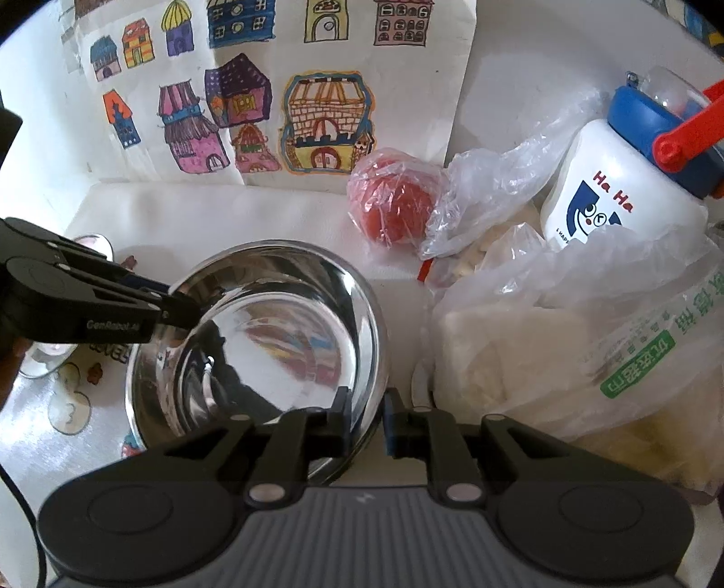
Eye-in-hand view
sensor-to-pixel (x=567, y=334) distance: 5.1 inches
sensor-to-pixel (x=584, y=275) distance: 5.2 inches
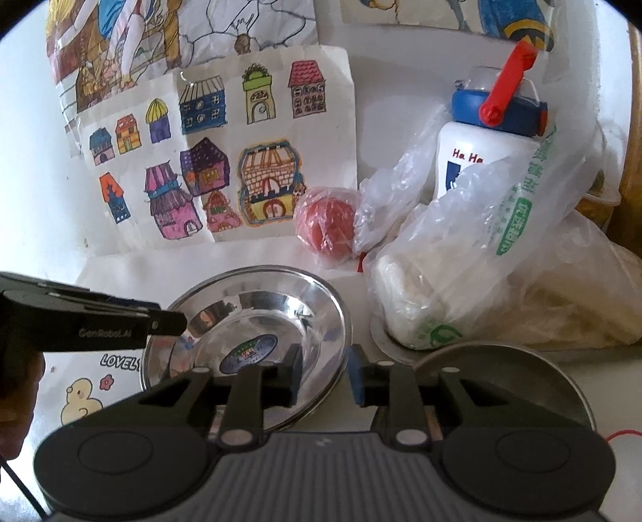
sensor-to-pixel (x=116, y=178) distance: 12.9 inches
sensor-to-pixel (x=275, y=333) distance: 9.4 inches
